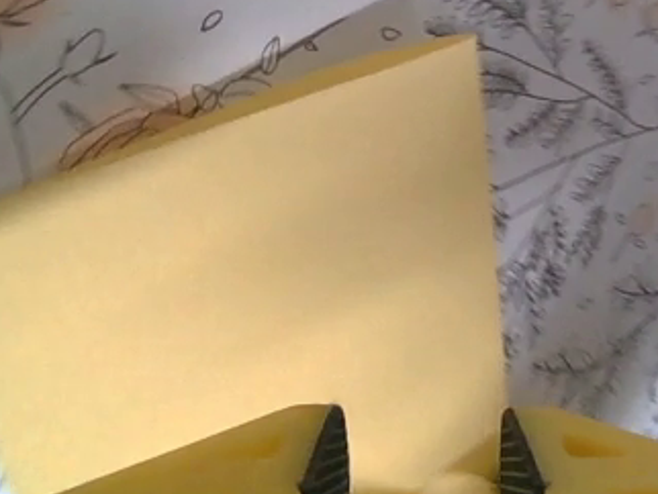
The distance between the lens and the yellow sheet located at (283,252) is 139 mm.
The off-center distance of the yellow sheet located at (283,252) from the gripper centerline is 24 mm left.
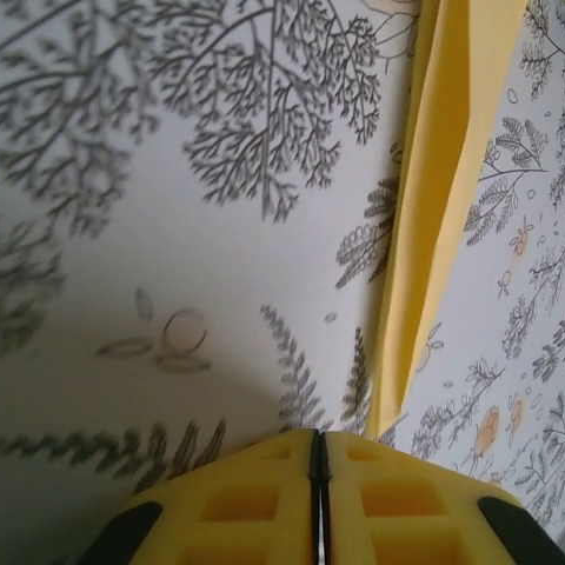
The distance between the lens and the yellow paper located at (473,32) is 102 mm.
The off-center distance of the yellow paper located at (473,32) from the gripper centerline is 34 mm right.
